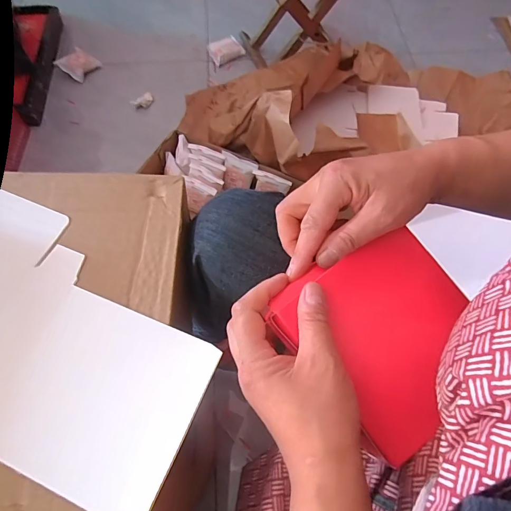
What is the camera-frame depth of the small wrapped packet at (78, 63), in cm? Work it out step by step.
Edges: (55, 60), (83, 81)
Real size parallel to the image plane ≈ 9.9 cm
Size in pixels = √((83 - 55)² + (81 - 60)²) = 35 px
Focal length ≈ 370 px
Distance from the camera = focal length × real size / size in pixels = 370 × 9.9 / 35 = 104.7 cm
